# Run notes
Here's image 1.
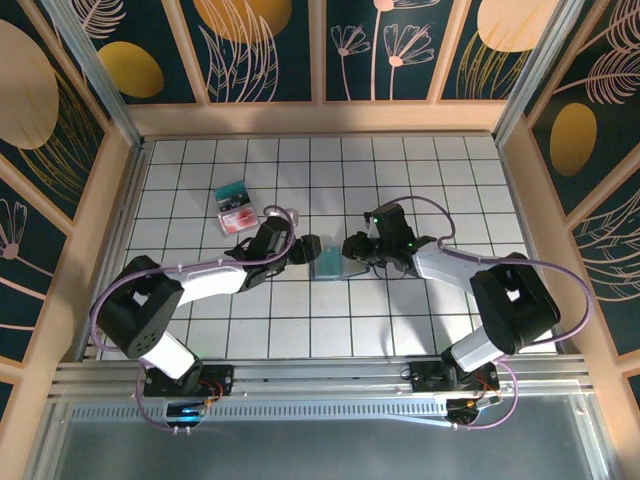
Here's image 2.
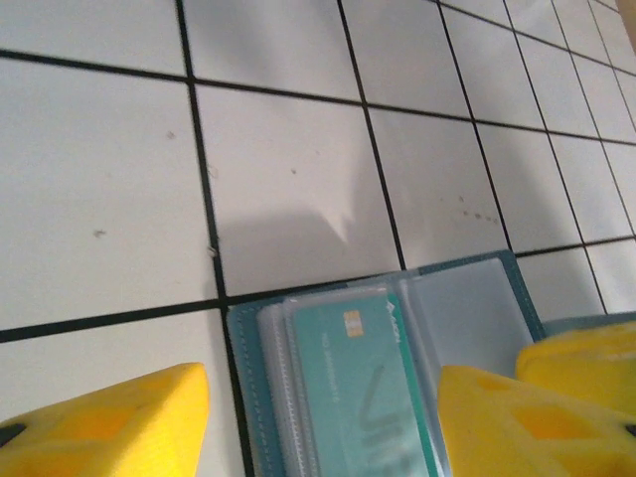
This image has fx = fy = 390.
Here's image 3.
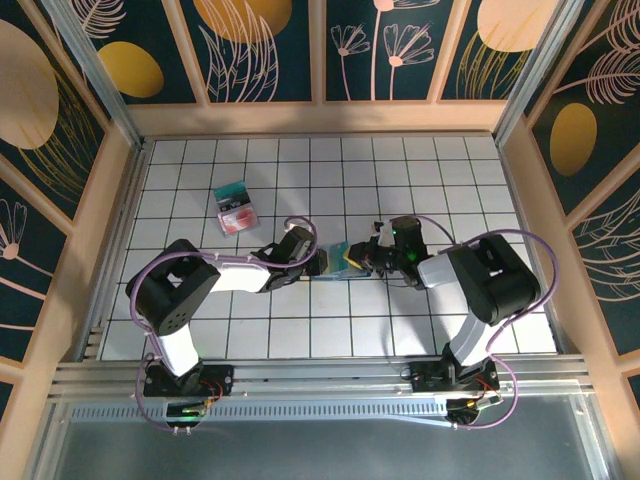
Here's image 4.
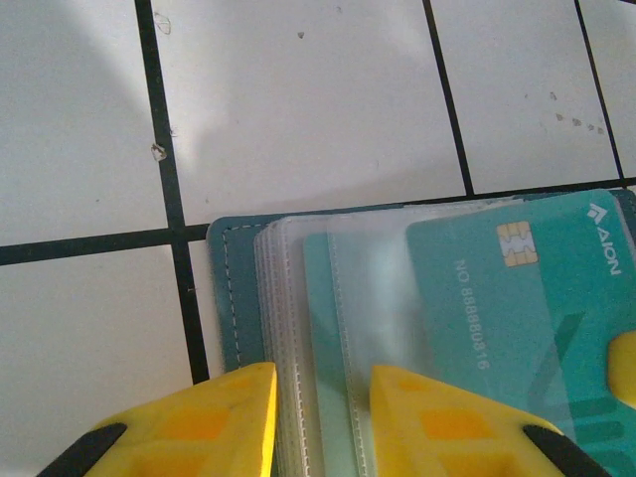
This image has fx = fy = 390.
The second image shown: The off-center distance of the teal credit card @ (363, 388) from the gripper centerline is 18 millimetres right.
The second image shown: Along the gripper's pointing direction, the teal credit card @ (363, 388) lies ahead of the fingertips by 53 millimetres.
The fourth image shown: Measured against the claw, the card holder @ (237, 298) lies left.
